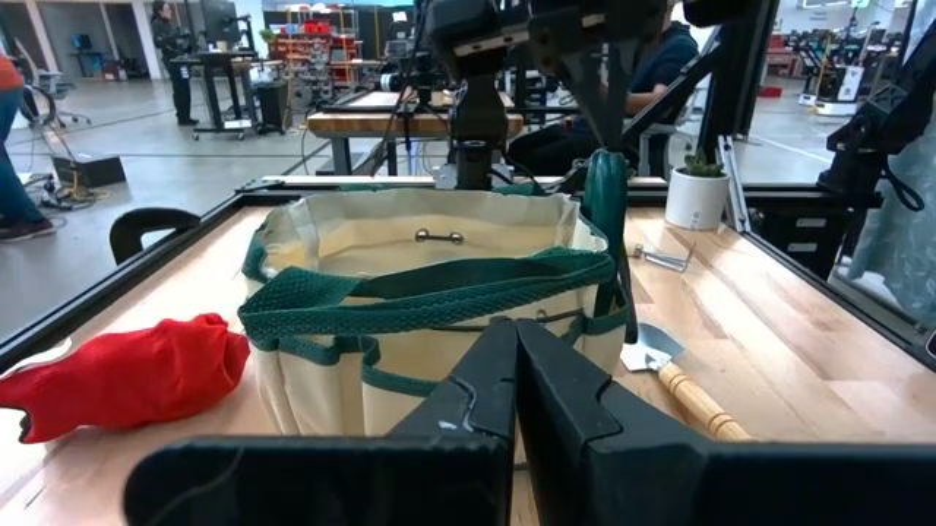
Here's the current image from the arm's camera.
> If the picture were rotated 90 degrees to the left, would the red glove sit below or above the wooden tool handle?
below
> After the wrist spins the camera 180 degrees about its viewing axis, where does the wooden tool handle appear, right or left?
left
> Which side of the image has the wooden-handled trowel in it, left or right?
right
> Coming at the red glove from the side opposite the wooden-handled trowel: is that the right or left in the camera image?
left
